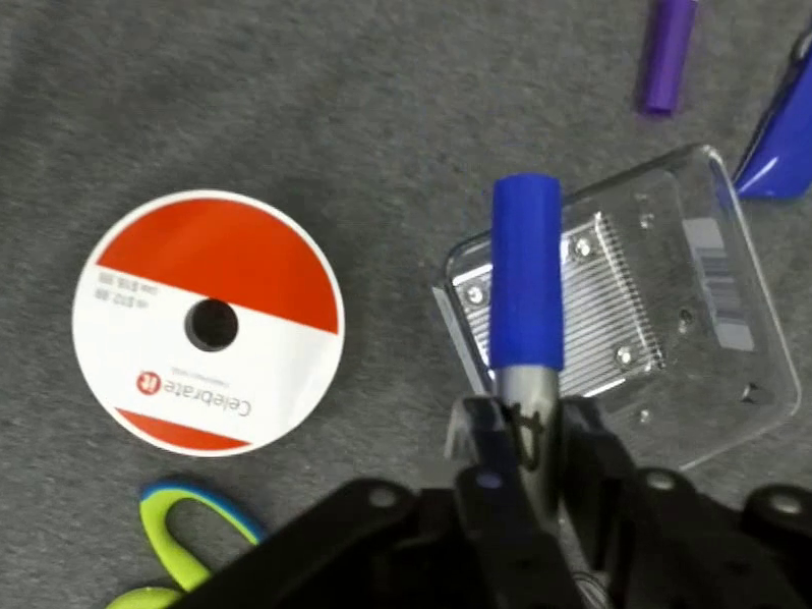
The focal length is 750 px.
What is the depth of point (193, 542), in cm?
30.7
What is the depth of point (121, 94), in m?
0.289
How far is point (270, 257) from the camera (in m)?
0.277
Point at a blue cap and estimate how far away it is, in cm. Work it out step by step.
Position in the image: (526, 339)
Edges: (493, 271), (560, 271)
Size in pixels = 560 - 493 = 67 px
True size ~ 1.5 cm
Distance from the camera = focal length * true size / size in pixels = 750 * 1.5 / 67 = 16.8 cm
